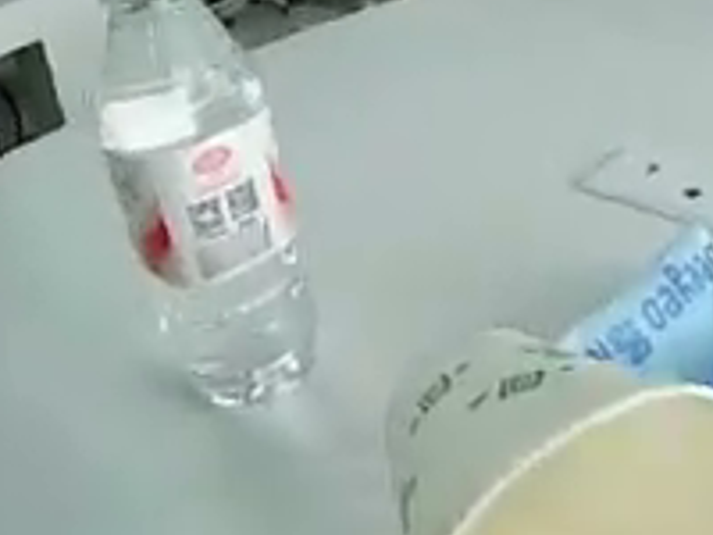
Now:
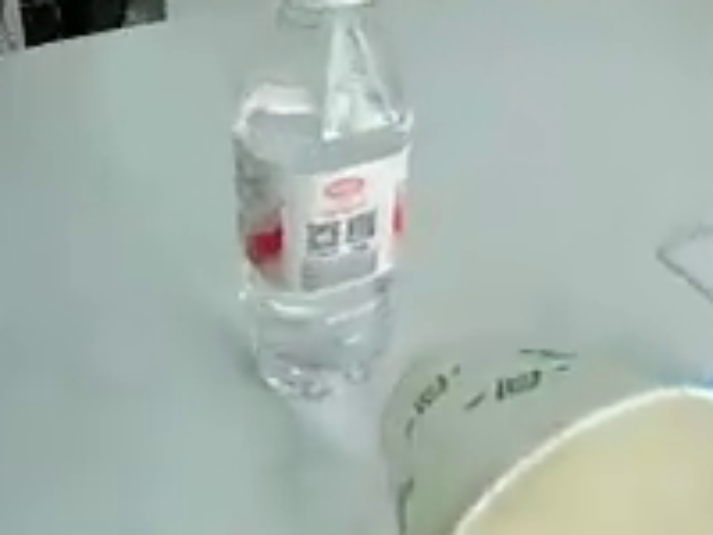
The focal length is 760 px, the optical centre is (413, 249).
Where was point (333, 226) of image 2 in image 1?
[212, 203]
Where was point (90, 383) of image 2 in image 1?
[42, 453]
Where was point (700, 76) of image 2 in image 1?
[581, 33]
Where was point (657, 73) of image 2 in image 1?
[538, 42]
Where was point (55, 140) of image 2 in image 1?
out of view
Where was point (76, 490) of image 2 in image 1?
out of view
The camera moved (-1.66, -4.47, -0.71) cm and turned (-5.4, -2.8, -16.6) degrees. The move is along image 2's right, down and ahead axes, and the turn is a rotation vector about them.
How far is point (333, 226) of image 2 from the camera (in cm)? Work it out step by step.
Same point in image 1: (212, 203)
Lens distortion: small
Without the rotation = (212, 203) rotated by (5.4, 2.8, 16.6) degrees = (280, 82)
Disparity in y = 82 - 226 = -144 px
Pixels from centre = 82 - 249 = -167 px
Depth = (focal length * move down - pixels from centre * move ahead) / disparity = (760 * (-4.47) - (-167) * (-0.71)) / (-144) = (-3397.2 - 118.57) / (-144) = -3515.77 / (-144) = 24.4 cm
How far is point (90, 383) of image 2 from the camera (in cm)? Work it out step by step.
Same point in image 1: (42, 453)
Lens distortion: too large to triangulate
Depth ≈ 29.9 cm
